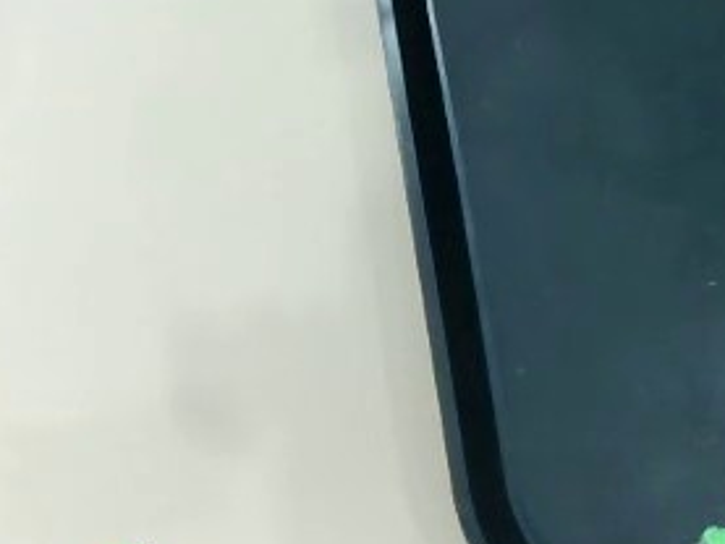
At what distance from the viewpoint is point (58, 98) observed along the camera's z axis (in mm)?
318

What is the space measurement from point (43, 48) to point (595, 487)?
9.43 inches

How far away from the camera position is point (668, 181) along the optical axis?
270 millimetres

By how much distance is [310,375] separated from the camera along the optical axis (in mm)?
282

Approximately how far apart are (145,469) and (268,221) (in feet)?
0.283

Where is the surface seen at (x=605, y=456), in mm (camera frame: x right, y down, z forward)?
(68, 52, 257)

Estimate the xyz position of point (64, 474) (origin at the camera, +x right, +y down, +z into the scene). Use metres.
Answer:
(-0.096, 0.064, 0.289)

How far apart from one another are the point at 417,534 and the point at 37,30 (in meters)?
0.221

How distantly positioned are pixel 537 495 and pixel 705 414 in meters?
0.053

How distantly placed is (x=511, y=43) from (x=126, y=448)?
0.174m

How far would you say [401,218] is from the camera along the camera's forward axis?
0.941 ft

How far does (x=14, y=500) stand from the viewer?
29.1 cm

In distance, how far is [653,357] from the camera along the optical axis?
0.854 feet

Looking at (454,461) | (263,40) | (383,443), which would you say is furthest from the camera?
(263,40)

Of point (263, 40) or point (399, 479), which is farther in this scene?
point (263, 40)

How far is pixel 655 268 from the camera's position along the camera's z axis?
26.5cm

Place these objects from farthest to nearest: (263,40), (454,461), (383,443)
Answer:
(263,40) > (383,443) > (454,461)

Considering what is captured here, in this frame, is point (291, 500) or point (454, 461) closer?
point (454, 461)

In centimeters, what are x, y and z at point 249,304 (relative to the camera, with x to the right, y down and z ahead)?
(-3.5, 1.0, 29.0)

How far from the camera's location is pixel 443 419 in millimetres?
256

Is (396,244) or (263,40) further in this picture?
(263,40)

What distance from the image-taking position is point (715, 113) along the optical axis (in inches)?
10.70

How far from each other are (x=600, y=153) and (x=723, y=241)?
0.148 ft
